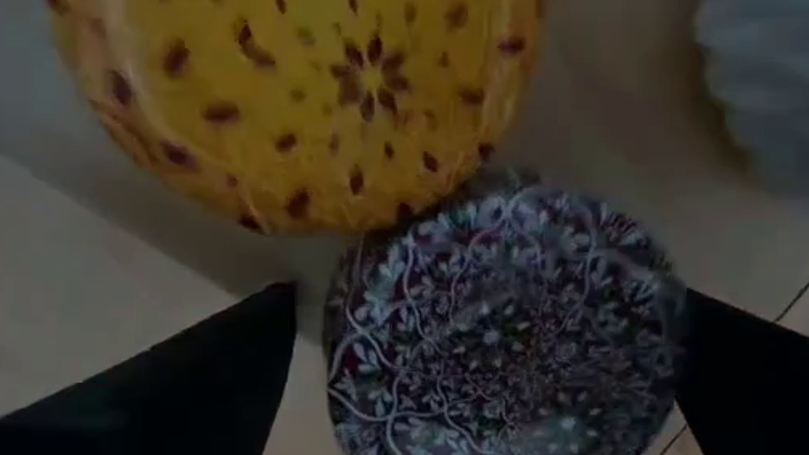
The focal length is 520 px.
I can touch the yellow tin near (288, 57) with my fingertips by moving 1.1 in to the left, 2.0 in up and 1.1 in back.
The distance separating the dark patterned tin near (497, 340) from the fingertips is 1.1 in.
